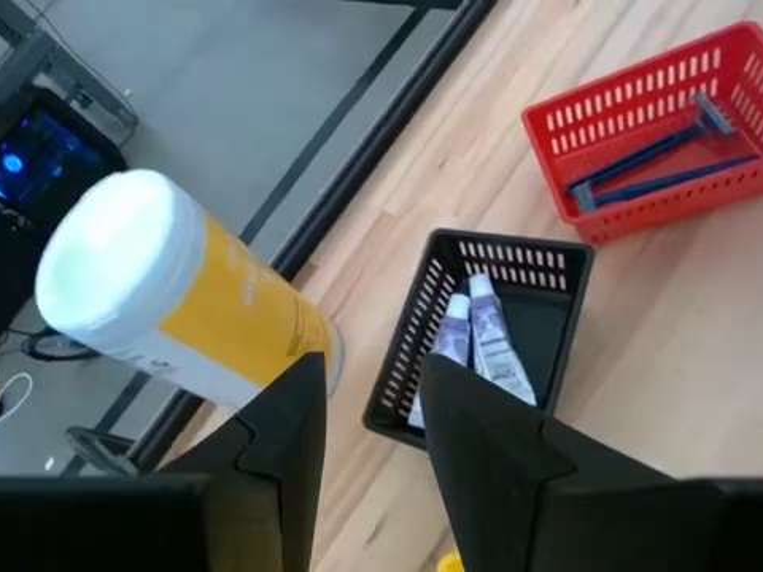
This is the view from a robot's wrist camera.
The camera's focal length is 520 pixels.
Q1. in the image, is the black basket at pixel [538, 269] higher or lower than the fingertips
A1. higher

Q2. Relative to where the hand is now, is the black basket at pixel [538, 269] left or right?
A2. right

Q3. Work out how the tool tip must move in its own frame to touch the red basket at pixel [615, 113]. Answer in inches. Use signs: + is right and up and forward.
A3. (8.2, 2.0, 12.5)

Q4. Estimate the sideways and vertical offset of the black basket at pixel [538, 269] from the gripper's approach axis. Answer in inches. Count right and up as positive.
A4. (5.4, -2.1)

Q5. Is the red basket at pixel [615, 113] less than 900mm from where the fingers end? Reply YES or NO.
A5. YES

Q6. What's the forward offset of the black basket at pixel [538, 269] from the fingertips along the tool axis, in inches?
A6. 9.8

